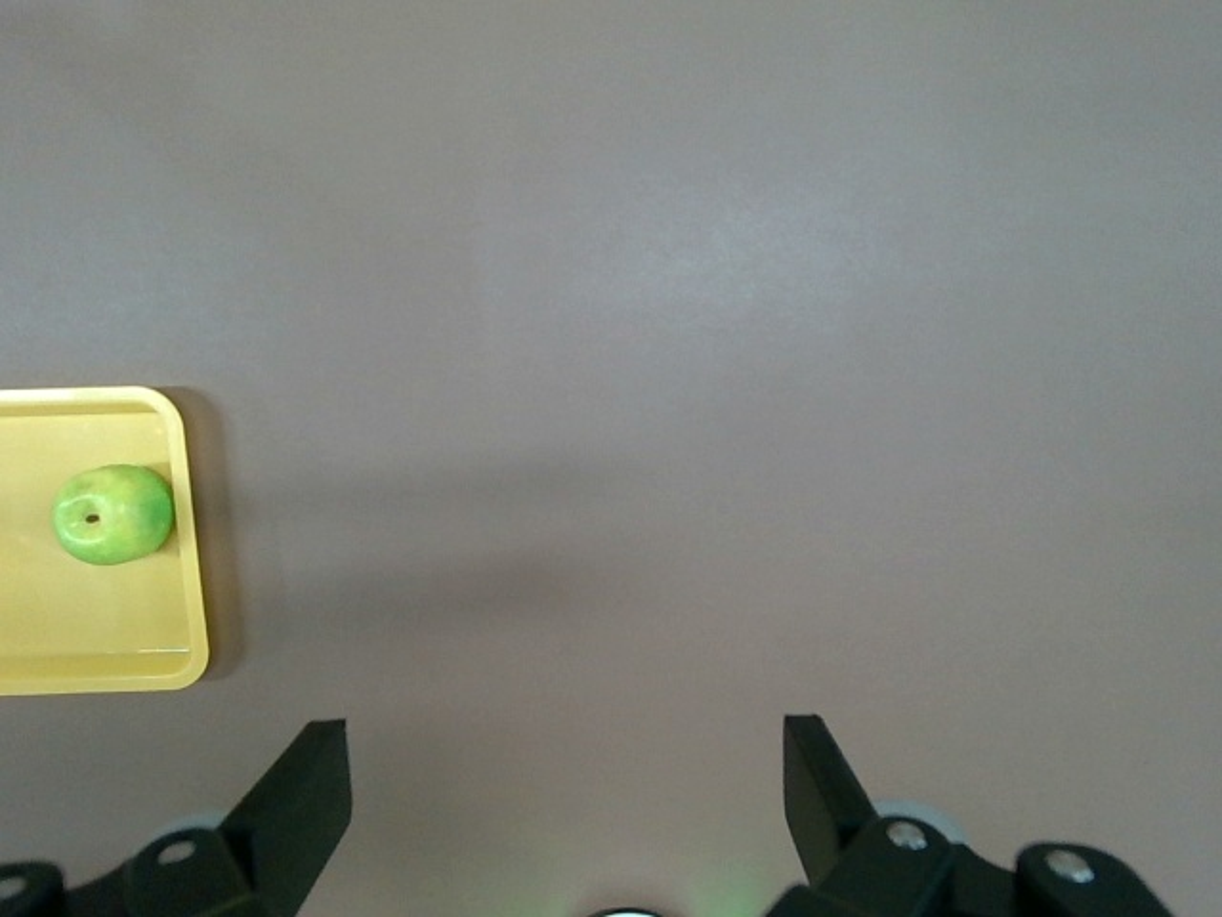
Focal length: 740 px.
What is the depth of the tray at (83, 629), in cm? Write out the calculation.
True size ~ 26.3 cm
Edge pixels: (95, 389), (104, 691)
Size in the image = sqrt((104 - 95)**2 + (691 - 389)**2) = 302 px
Depth = focal length * true size / size in the image = 740 * 26.3 / 302 = 64.4 cm
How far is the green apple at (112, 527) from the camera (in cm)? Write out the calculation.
True size ~ 7.9 cm
Edge pixels: (112, 465), (112, 564)
Size in the image = 564 - 465 = 99 px
Depth = focal length * true size / size in the image = 740 * 7.9 / 99 = 59.1 cm
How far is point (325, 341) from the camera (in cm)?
62.3
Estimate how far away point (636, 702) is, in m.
0.671
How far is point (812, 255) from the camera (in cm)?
61.2
